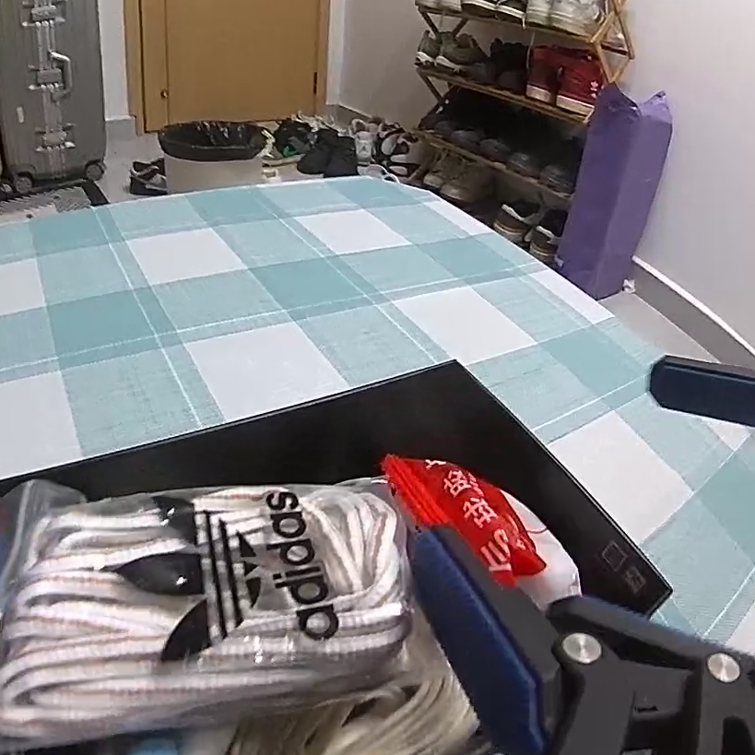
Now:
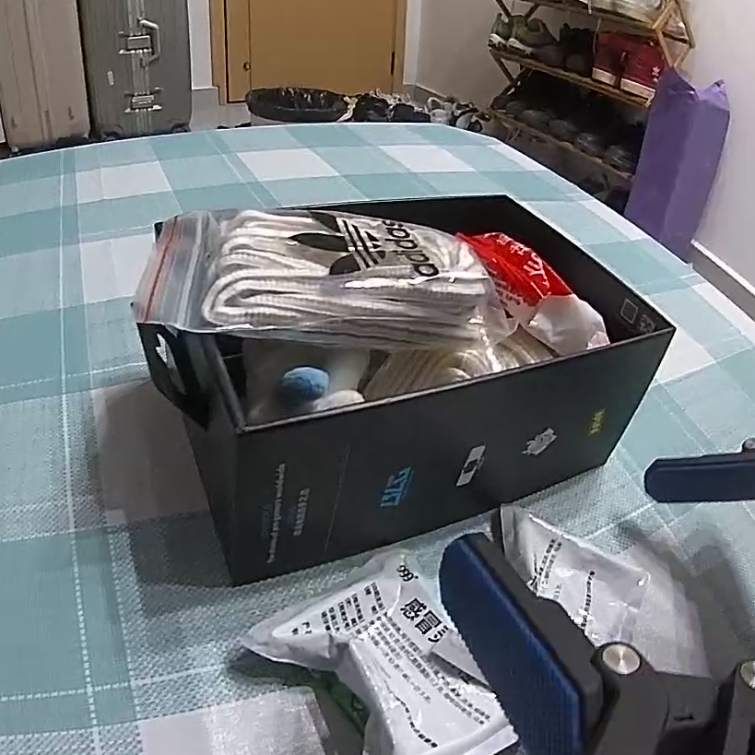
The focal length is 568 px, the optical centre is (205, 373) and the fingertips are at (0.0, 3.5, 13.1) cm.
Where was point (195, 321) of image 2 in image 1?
out of view
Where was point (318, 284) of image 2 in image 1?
[151, 664]
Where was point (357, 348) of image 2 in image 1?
[219, 723]
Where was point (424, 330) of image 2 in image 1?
[317, 696]
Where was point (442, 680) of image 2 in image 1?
out of view
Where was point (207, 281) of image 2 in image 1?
out of view
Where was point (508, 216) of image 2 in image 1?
[450, 398]
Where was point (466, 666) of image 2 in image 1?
out of view
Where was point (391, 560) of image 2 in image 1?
out of view
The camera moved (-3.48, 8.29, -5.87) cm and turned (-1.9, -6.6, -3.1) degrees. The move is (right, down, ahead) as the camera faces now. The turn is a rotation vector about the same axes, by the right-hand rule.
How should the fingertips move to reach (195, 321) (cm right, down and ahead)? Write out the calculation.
In image 1: out of view, so can't triangulate
Depth ≈ 15.9 cm
Right of the camera = (x − centre x) × depth / focal length = (195 − 205) × 15.9 / 568 = -0.3 cm
Down from the camera = (y − centre y) × depth / focal length = (321 − 373) × 15.9 / 568 = -1.5 cm
From the fingertips = (right, down, depth) − fingertips = (-0.3, -1.5, 15.9) − (0.0, 3.5, 13.1) = (-0.3, -5.0, 2.8) cm
If I closed now, would that point be between the fingertips? no
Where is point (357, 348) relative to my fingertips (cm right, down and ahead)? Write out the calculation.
In image 1: (219, 723)
Lens distortion: too large to triangulate
Depth ≈ 17.4 cm
Right of the camera = (x − centre x) × depth / focal length = (357 − 205) × 17.4 / 568 = 4.7 cm
Down from the camera = (y − centre y) × depth / focal length = (348 − 373) × 17.4 / 568 = -0.8 cm
From the fingertips = (right, down, depth) − fingertips = (4.7, -0.8, 17.4) − (0.0, 3.5, 13.1) = (4.7, -4.3, 4.3) cm
If I closed now, would that point be between the fingertips? no
